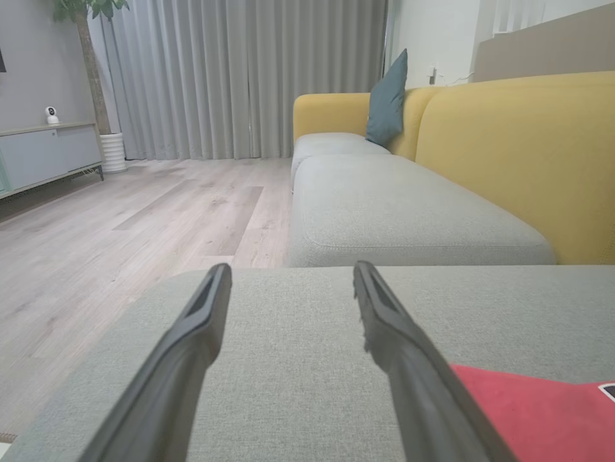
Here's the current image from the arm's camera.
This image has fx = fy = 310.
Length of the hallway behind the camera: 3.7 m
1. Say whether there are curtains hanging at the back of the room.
Yes, there are.
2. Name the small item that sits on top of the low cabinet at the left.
A small white camera-like device
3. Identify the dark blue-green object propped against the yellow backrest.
It is a cushion.
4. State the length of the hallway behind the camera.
3.7 m
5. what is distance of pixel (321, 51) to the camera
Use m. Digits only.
3.46
